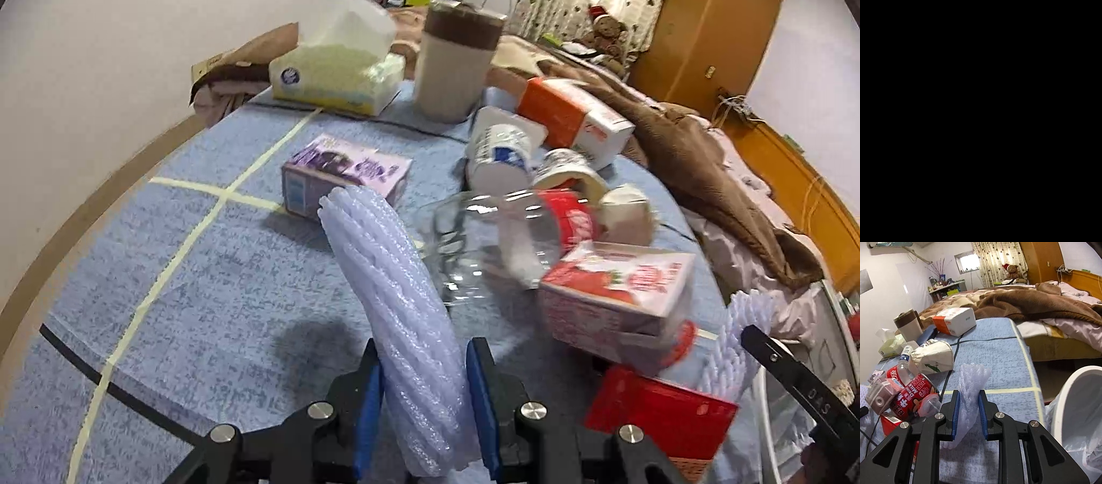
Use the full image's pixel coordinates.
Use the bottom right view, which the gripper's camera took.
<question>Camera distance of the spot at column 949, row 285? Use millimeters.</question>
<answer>Maybe 1867 millimeters.</answer>
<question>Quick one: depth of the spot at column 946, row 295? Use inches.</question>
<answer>I'd say 82.3 inches.</answer>
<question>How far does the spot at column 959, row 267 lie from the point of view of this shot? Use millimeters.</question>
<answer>1873 millimeters or so.</answer>
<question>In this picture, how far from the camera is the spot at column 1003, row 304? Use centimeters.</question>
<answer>Maybe 57.8 centimeters.</answer>
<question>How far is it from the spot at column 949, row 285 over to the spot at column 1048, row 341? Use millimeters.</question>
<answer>That's roughly 2215 millimeters.</answer>
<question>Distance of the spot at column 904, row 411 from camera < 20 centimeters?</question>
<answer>yes</answer>
